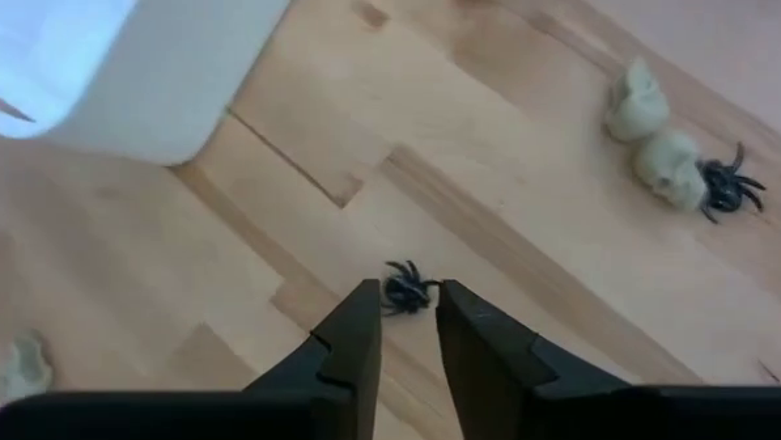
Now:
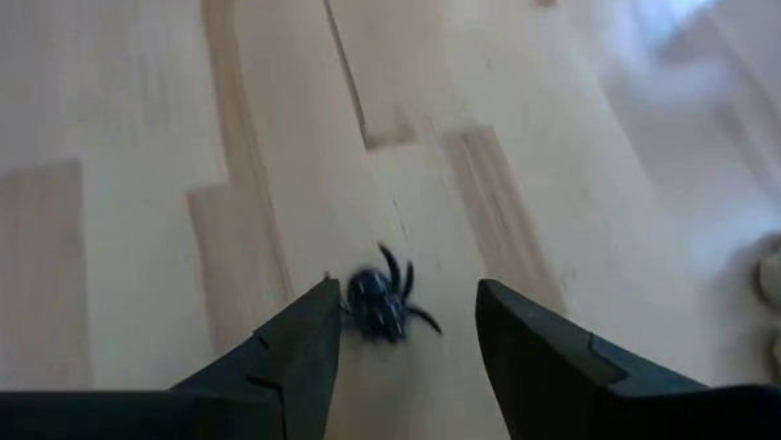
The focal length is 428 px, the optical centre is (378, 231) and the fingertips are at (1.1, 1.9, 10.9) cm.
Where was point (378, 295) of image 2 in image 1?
[403, 288]
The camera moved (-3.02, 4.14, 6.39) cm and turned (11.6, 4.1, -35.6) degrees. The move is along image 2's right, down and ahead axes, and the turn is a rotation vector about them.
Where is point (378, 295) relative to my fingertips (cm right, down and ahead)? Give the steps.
In image 1: (403, 288)
Lens distortion: small
Without the rotation = (403, 288) rotated by (-11.6, -4.1, 35.6) degrees = (308, 369)
Disparity in y = 369 - 295 = 74 px
Pixels from centre = 369 - 231 = 138 px
Depth = (focal length * move down - pixels from centre * move ahead) / disparity = (428 * 4.14 - 138 * 6.39) / 74 = (1771.92 - 881.82) / 74 = 890.1 / 74 = 12.0 cm
Right of the camera = (x - centre x) * depth / focal length = (378 - 378) * 12.0 / 428 = 0.0 cm
Down from the camera = (y - centre y) * depth / focal length = (295 - 231) * 12.0 / 428 = 1.8 cm
From the fingertips = (right, down, depth) - fingertips = (0.0, 1.8, 12.0) - (1.1, 1.9, 10.9) = (-1.1, -0.1, 1.1) cm
If I closed now, would that point be between the fingertips? maybe
